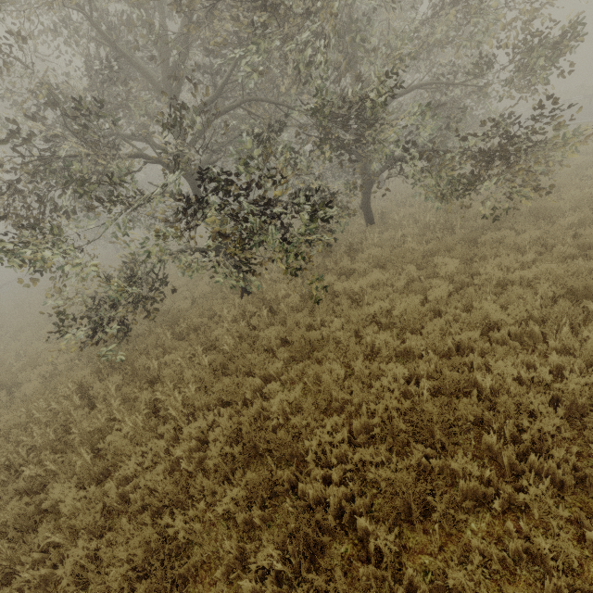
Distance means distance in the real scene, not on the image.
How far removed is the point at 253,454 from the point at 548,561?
12.5ft

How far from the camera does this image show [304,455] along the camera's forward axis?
454 cm

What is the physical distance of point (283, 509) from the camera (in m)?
4.15

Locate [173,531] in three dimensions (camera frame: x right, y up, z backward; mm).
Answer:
(-1582, -3026, -3820)

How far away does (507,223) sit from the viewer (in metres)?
9.34

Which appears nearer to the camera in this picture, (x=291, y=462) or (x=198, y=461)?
(x=291, y=462)

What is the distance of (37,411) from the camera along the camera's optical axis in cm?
723

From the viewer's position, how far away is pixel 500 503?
3.37 meters

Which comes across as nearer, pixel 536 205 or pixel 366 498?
pixel 366 498

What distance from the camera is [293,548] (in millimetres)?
3477

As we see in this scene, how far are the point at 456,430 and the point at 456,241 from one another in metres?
7.39

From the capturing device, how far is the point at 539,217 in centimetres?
895

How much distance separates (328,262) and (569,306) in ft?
20.6

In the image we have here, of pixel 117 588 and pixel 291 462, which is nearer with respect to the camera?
pixel 117 588

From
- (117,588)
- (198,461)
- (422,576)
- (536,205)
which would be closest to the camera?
(422,576)

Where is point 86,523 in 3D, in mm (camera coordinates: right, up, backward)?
(-3169, -3434, -4477)

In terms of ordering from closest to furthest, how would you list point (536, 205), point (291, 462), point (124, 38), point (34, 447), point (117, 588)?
1. point (117, 588)
2. point (291, 462)
3. point (34, 447)
4. point (536, 205)
5. point (124, 38)

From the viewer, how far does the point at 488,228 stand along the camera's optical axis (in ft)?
33.8

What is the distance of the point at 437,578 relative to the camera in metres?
2.88

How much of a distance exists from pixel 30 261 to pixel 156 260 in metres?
2.81

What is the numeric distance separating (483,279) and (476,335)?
6.86ft

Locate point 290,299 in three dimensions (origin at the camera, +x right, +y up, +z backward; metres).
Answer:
(-0.17, -0.09, -8.50)
